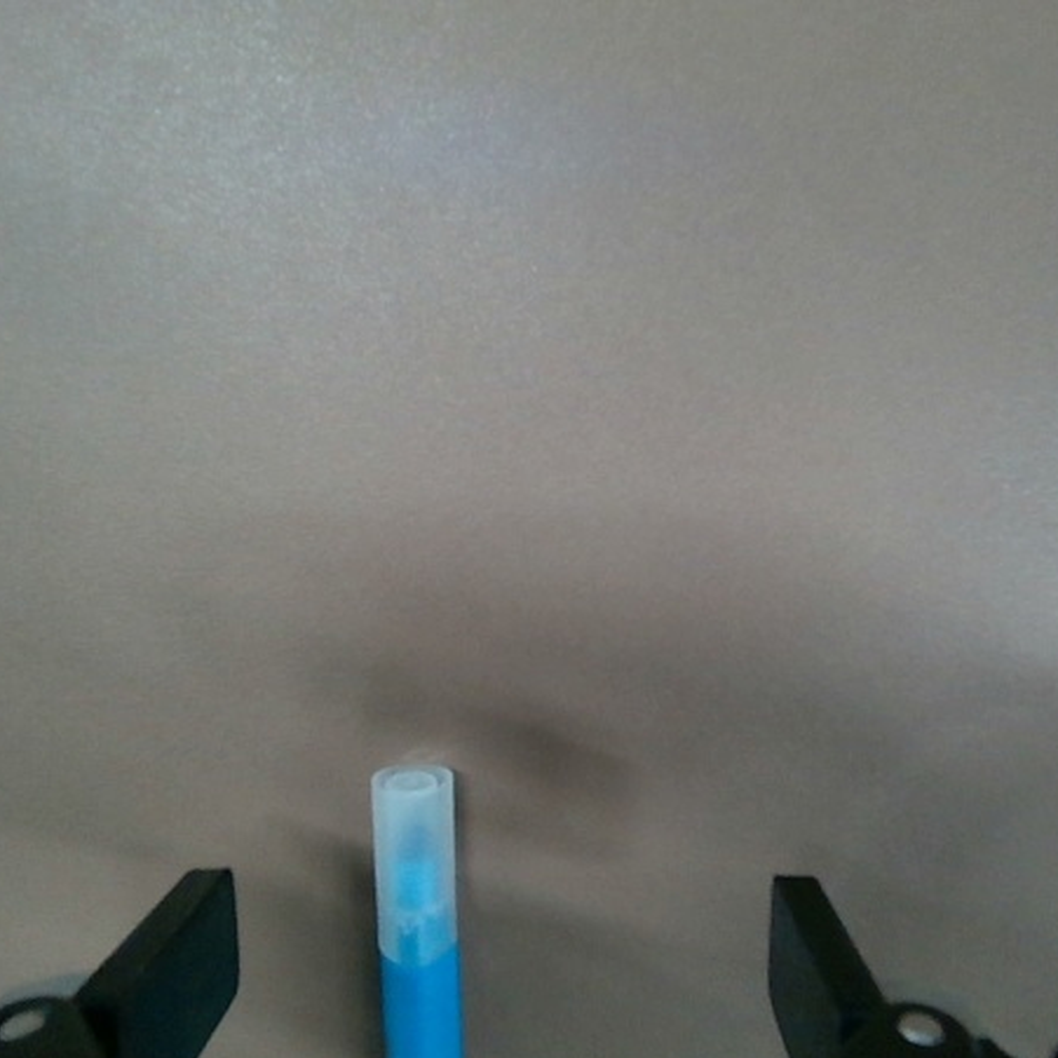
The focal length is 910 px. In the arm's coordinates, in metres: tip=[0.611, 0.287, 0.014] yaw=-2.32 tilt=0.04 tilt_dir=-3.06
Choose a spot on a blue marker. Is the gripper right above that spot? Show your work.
Blue marker: at (414, 796)
Where the gripper would land: (515, 854)
Error right in the picture: about -0.019 m
Error up in the picture: about 0.016 m
Picture right, in the arm's axes = (cos(yaw), sin(yaw)) = (cos(-2.32), sin(-2.32)) = (-0.681, -0.732)
Picture up, in the arm's axes = (-sin(yaw), cos(yaw)) = (0.732, -0.681)
Move = error right * picture right + error up * picture up = -0.019 * (-0.681, -0.732) + 0.016 * (0.732, -0.681) = (0.025, 0.003) m
Goal = tip + move = (0.611, 0.287) + (0.025, 0.003) = (0.636, 0.290) m
Distance to move = sqrt(0.025^2 + 0.003^2) = 0.025 m
Lined up (within 0.02 m)? 0.025 >= 0.02, so no
